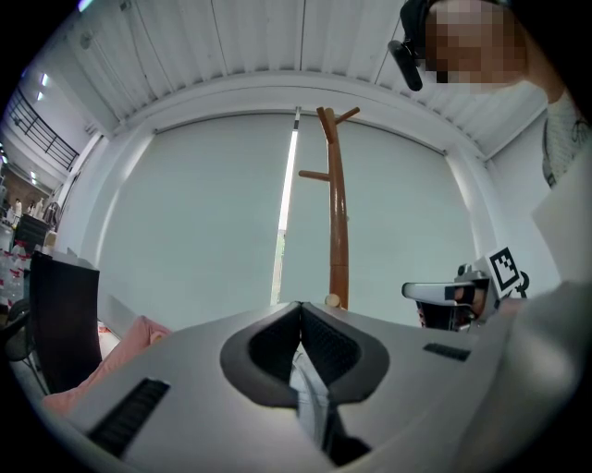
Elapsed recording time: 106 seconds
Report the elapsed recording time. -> 106 seconds
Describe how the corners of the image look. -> The corners are dark and black because of the round fisheye view.
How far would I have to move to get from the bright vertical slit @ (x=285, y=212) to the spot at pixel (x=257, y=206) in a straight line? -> About 16.0 centimeters apart.
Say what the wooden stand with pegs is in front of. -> The wooden stand is in front of the pale window blinds.
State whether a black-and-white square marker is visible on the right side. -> Yes, a black-and-white square marker is visible on the right side.
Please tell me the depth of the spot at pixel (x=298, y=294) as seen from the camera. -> Around 61.4 centimeters.
